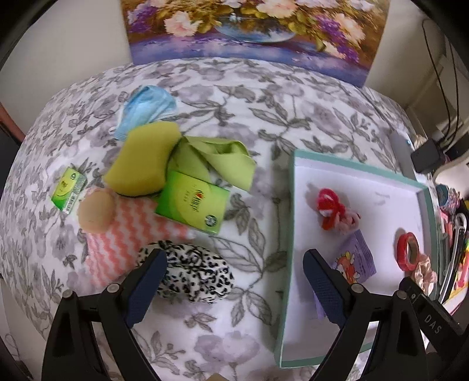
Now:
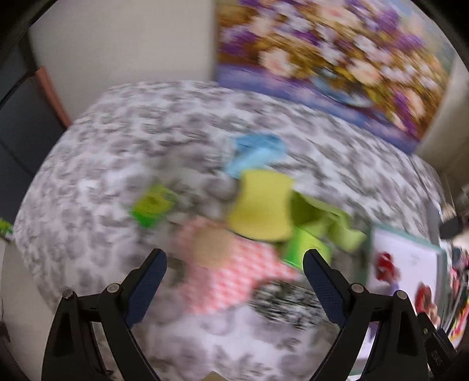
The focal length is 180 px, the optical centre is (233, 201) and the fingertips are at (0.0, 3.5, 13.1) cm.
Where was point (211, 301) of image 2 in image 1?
[104, 269]
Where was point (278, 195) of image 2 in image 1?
[152, 143]
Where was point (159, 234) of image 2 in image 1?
[71, 213]
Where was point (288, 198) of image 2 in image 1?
[167, 144]
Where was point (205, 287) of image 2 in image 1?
[99, 255]
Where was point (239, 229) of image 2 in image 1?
[116, 188]
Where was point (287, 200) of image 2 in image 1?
[166, 146]
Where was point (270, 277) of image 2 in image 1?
[152, 235]
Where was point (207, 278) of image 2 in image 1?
[98, 245]
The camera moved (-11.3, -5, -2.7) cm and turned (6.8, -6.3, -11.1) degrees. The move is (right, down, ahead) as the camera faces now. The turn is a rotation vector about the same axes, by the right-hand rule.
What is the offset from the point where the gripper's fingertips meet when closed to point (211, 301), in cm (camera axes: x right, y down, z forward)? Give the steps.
Same point in image 1: (104, 269)
Lens distortion: too large to triangulate
Depth by eye ≈ 18.4 cm
Right of the camera ≈ -2.6 cm
Down from the camera ≈ 11.5 cm
From the fingertips = (right, down, depth) - fingertips = (-2.6, 11.5, 18.4) - (0.0, 3.5, 13.1) = (-2.6, 8.0, 5.3) cm
Between the fingers? no
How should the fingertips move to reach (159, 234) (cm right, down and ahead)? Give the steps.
Same point in image 1: (71, 213)
Lens distortion: too large to triangulate
Depth by eye ≈ 23.9 cm
Right of the camera ≈ -10.6 cm
Down from the camera ≈ 4.7 cm
From the fingertips = (right, down, depth) - fingertips = (-10.6, 4.7, 23.9) - (0.0, 3.5, 13.1) = (-10.6, 1.2, 10.8) cm
Between the fingers? no
